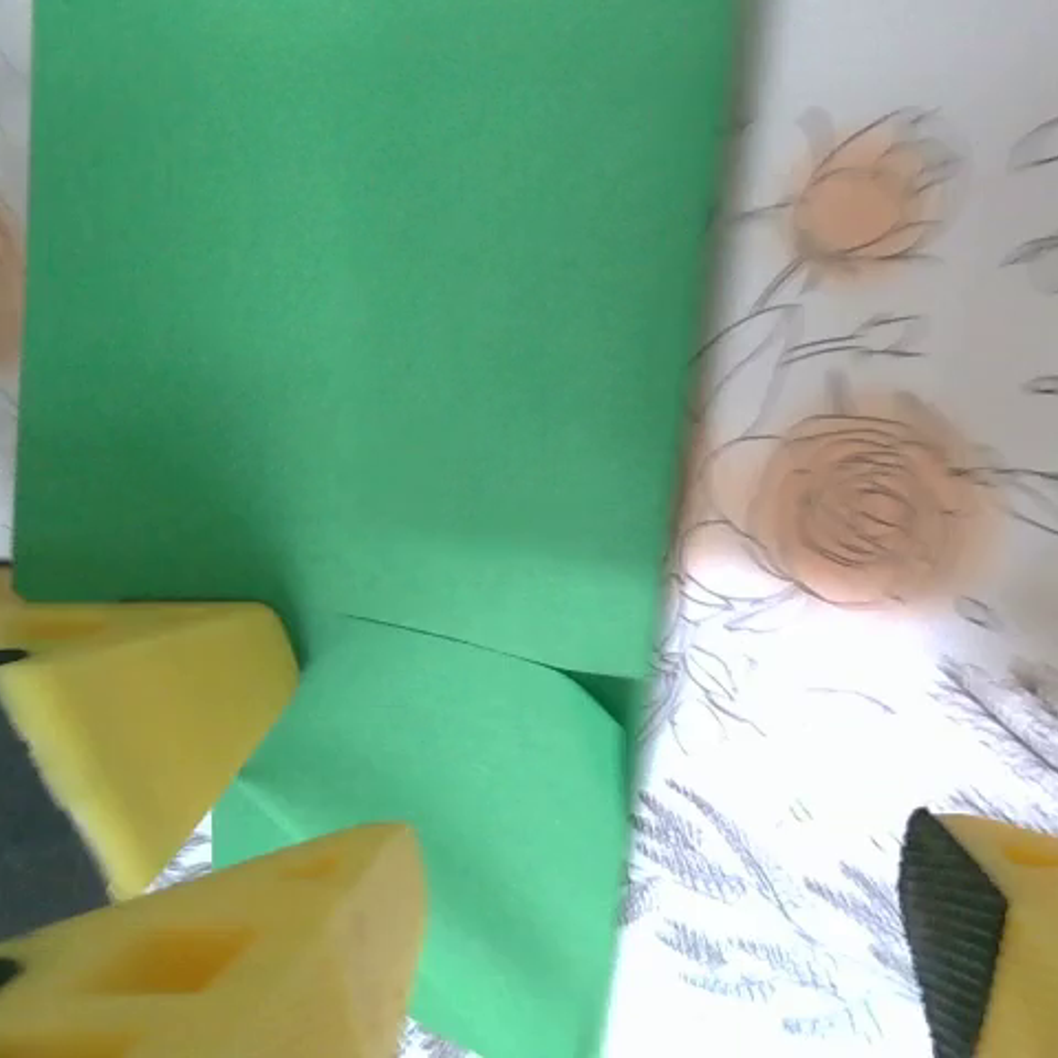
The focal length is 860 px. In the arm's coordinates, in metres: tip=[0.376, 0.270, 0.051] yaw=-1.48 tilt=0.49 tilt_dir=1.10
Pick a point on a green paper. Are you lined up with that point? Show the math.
Green paper: pixel (366, 254)
Where the gripper would land: (769, 726)
Offset right in the picture ≈ -0.059 m
Offset up in the picture ≈ 0.070 m
Picture right, in the arm's axes = (cos(yaw), sin(yaw)) = (cos(-1.48), sin(-1.48)) = (0.091, -0.996)
Picture up, in the arm's axes = (-sin(yaw), cos(yaw)) = (0.996, 0.091)
Move = offset right × picture right + offset up × picture up = -0.059 × (0.091, -0.996) + 0.070 × (0.996, 0.091) = (0.064, 0.065) m
Target = tip + move = (0.376, 0.270) + (0.064, 0.065) = (0.440, 0.335) m
Distance to move = √(0.064² + 0.065²) = 0.091 m
Lined up (within 0.02 m)? 0.091 ≥ 0.02, so no
